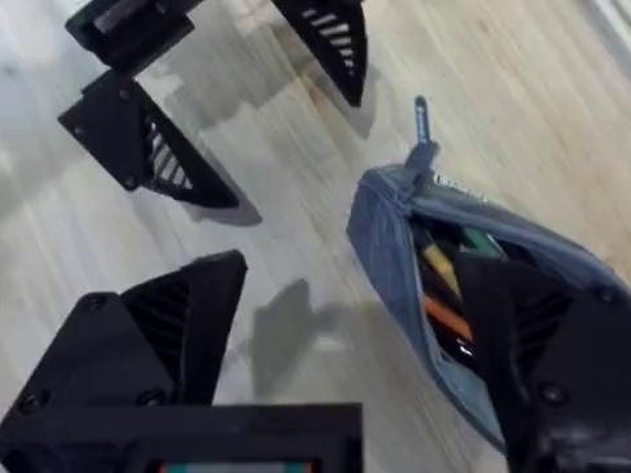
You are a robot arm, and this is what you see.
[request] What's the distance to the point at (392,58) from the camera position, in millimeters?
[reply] The camera is 370 millimeters from the point at (392,58).
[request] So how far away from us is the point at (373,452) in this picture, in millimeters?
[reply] It's roughly 340 millimeters from the lens.
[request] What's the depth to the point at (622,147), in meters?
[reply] I'd say 0.346 meters.
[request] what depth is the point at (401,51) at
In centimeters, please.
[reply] Close to 37.0 centimeters.
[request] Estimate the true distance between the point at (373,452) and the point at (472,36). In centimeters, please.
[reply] It comes to 32.1 centimeters.
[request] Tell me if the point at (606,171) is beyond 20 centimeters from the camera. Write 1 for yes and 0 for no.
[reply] 1
